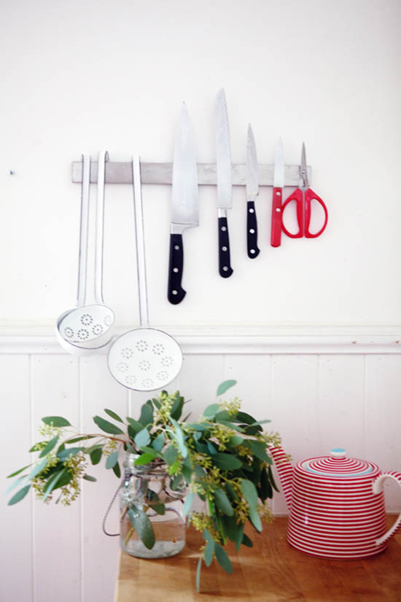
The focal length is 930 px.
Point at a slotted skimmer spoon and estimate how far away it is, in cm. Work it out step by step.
Position in the image: (144, 343)
Endpoints: (135, 157), (146, 389)
Size in pixels = √((146 − 135)² + (389 − 157)²) = 232 px
Actual size ≈ 38.5 cm
Depth = focal length × actual size / size in pixels = 930 × 38.5 / 232 = 154.3 cm
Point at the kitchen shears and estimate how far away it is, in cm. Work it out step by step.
Position in the image: (304, 204)
Endpoints: (303, 143), (305, 237)
Size in pixels = √((305 − 303)² + (237 − 143)²) = 94 px
Actual size ≈ 16.2 cm
Depth = focal length × actual size / size in pixels = 930 × 16.2 / 94 = 160.3 cm
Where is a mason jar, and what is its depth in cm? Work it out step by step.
Position in the image: (155, 507)
Endpoints: (136, 454), (158, 557)
Size in pixels = √((158 − 136)² + (557 − 454)²) = 105 px
Actual size ≈ 15.9 cm
Depth = focal length × actual size / size in pixels = 930 × 15.9 / 105 = 140.8 cm
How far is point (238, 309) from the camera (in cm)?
160.0
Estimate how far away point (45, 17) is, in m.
1.584
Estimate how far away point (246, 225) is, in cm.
160.3
